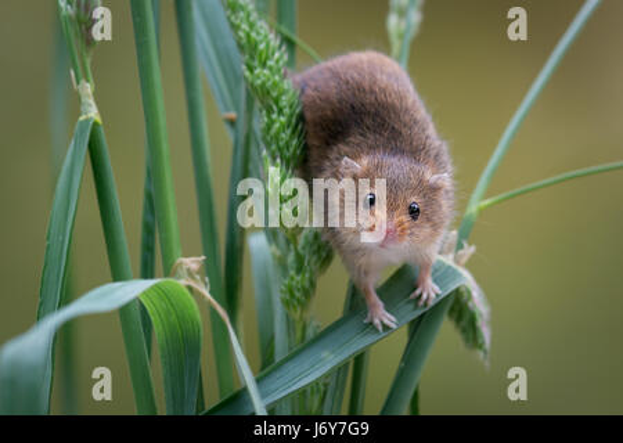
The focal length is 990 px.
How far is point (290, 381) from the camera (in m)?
0.147
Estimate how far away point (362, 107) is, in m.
0.193
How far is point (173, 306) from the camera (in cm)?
14.4
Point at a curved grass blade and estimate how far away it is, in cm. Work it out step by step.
Location: (339, 341)
Opposite edges: (209, 413), (456, 269)
Apparent size = √((456 − 209)² + (413 − 269)²) = 286 px
Real size ≈ 4.3 cm
Depth = focal length × real size / apparent size = 990 × 4.3 / 286 = 14.9 cm
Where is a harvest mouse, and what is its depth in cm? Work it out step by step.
Location: (373, 148)
Opposite edges: (348, 54), (420, 303)
Apparent size = √((420 − 348)² + (303 − 54)²) = 259 px
Real size ≈ 5.0 cm
Depth = focal length × real size / apparent size = 990 × 5.0 / 259 = 19.1 cm
